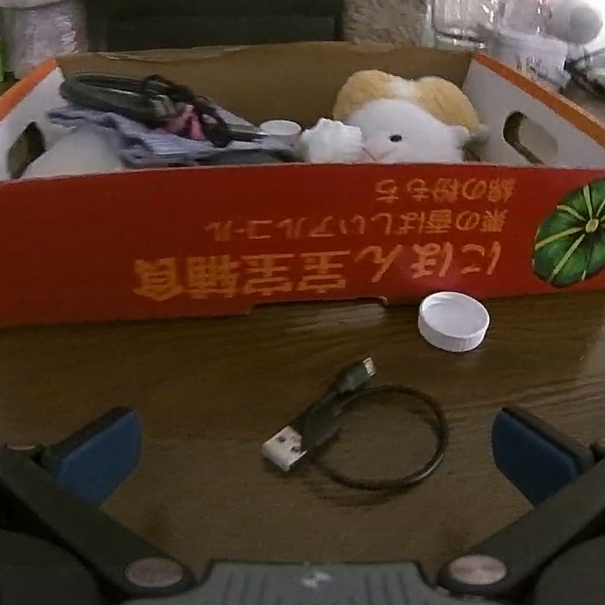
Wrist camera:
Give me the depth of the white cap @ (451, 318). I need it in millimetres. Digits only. 232
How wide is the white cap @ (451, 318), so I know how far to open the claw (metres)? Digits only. 0.030
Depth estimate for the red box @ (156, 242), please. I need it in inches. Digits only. 8.0
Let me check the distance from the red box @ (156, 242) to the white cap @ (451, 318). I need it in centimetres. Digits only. 12.6
